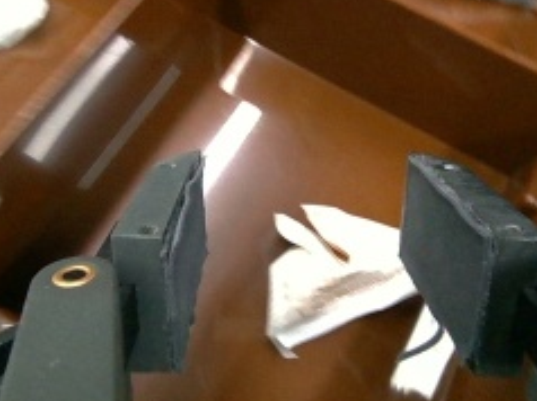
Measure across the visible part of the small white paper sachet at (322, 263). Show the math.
Real size ≈ 3.1 cm
Edge pixels: (303, 226), (351, 320)
Size in pixels = √((351 - 303)² + (320 - 226)²) = 106 px
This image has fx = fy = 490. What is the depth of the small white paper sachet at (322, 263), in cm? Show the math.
Depth = focal length · real size / size in pixels = 490 · 3.1 / 106 = 14.3 cm
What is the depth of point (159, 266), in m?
0.069
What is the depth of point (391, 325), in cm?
14.5
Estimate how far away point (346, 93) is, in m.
0.172
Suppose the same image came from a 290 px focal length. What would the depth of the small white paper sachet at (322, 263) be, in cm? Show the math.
Depth = focal length · real size / size in pixels = 290 · 3.1 / 106 = 8.5 cm
